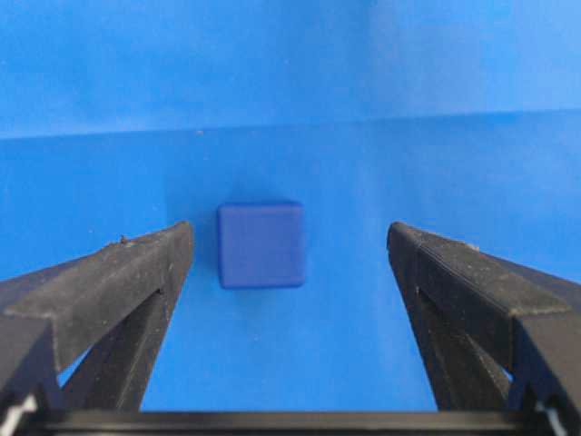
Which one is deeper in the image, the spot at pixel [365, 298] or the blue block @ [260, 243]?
the spot at pixel [365, 298]
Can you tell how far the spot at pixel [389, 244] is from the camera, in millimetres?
approx. 164 millimetres
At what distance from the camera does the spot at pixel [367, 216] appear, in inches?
approx. 12.1 inches
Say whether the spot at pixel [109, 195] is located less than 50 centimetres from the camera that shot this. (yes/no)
yes
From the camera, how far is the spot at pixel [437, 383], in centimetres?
approx. 12.8 centimetres
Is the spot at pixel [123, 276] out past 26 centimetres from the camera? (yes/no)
no
